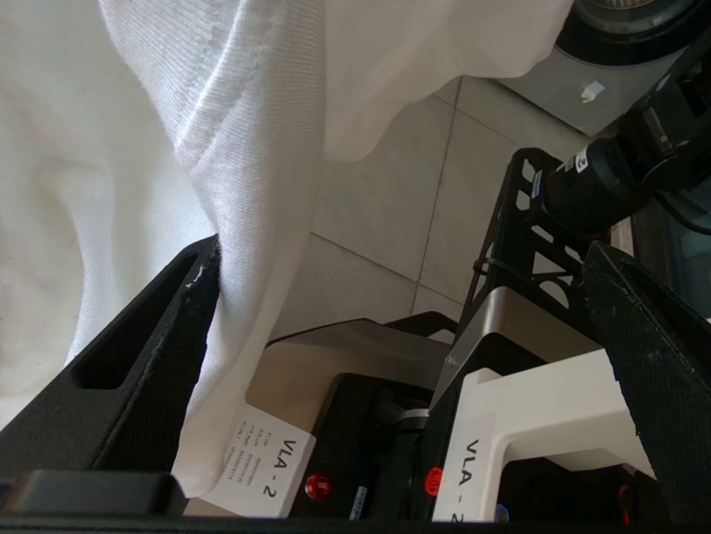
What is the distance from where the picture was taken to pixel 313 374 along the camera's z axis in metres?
0.570

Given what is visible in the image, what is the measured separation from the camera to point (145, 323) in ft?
0.319

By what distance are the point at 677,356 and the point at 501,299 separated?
35.6 cm

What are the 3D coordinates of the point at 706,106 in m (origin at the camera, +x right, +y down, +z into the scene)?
(0.275, -0.125, 0.369)

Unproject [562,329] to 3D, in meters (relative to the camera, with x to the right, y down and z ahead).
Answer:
(0.194, 0.059, 0.446)

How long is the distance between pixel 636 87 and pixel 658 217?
1.238 ft

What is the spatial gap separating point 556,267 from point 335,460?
12.93 inches

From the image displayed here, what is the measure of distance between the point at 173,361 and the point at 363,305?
858 millimetres

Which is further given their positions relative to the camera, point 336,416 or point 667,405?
point 336,416

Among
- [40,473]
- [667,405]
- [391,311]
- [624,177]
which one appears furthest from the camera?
[391,311]

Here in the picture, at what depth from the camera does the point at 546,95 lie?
1445mm

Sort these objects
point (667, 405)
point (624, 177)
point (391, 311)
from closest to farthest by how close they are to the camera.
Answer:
1. point (667, 405)
2. point (624, 177)
3. point (391, 311)

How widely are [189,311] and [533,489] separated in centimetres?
37.5

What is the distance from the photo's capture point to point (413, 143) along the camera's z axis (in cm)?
121.4

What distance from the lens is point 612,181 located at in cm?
45.7

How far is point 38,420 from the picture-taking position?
74 mm

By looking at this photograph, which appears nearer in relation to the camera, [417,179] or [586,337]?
[586,337]

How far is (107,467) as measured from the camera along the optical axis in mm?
69

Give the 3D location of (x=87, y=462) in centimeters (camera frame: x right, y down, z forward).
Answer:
(-3.7, 2.7, 6.7)

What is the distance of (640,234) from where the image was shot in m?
1.374

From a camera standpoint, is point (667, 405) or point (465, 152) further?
point (465, 152)

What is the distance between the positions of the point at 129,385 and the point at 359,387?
0.525 m

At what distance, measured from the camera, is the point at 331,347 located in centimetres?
59.3
